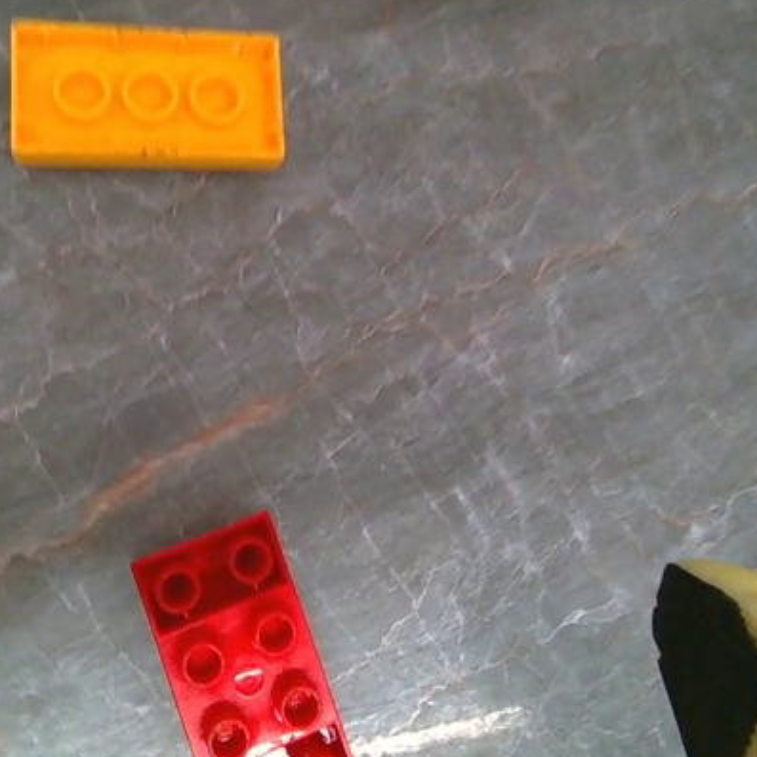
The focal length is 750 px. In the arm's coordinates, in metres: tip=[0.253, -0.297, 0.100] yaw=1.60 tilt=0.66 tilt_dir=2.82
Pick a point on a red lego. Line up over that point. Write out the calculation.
Red lego: at (246, 649)
Going straight down, the gripper lands at: (202, 541)
Gap right in the picture ≈ 0.009 m
Gap up in the picture ≈ -0.022 m
Picture right, in the arm's axes = (cos(yaw), sin(yaw)) = (cos(1.60), sin(1.60)) = (-0.029, 1.000)
Picture up, in the arm's axes = (-sin(yaw), cos(yaw)) = (-1.000, -0.029)
Move = gap right * picture right + gap up * picture up = 0.009 * (-0.029, 1.000) + (-0.022) * (-1.000, -0.029) = (0.022, 0.010) m
New position = tip + move = (0.253, -0.297) + (0.022, 0.010) = (0.275, -0.287) m
Length of the move = sqrt(0.022^2 + 0.010^2) = 0.024 m
Lined up before the move (within 0.02 m)? 0.024 >= 0.02, so no
